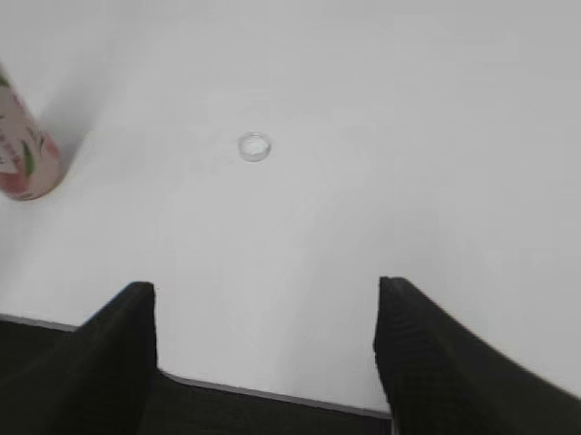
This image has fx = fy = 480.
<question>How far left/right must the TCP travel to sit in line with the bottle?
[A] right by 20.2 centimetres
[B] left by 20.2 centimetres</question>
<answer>B</answer>
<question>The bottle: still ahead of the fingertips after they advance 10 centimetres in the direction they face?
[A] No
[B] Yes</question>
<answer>B</answer>
